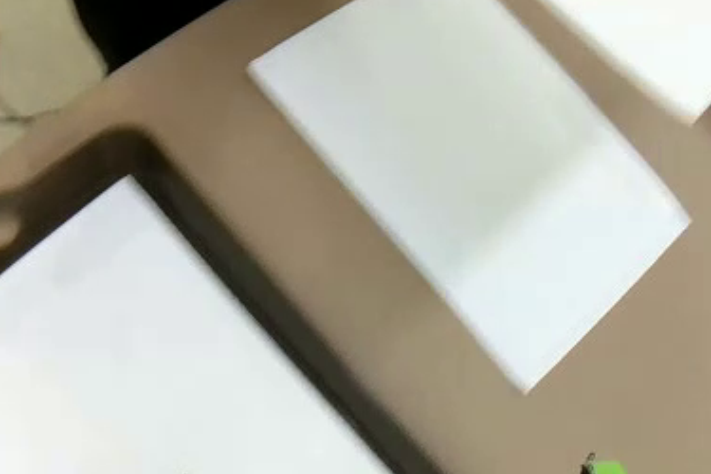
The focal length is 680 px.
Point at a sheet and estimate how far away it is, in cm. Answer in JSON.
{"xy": [427, 97], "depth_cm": 49.9}
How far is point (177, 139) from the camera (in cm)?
45.1
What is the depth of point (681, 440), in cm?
47.6
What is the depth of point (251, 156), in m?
0.459
